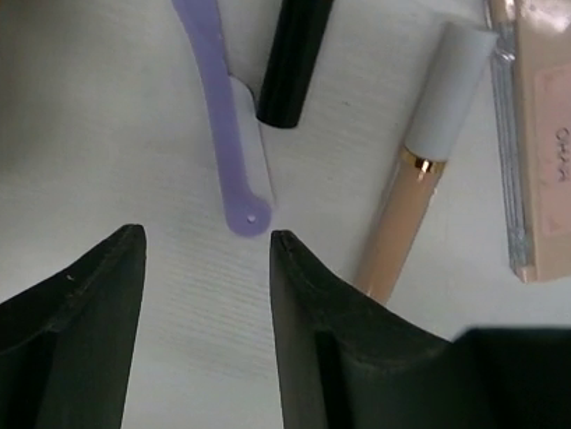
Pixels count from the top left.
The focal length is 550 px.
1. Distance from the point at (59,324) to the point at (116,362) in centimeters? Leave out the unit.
3.8
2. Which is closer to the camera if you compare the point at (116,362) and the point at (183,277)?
point at (116,362)
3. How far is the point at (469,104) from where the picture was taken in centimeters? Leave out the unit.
16.1
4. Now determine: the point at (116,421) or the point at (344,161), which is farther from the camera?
point at (344,161)
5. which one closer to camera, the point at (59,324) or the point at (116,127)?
point at (59,324)
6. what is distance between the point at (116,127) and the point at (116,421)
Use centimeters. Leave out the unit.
8.4
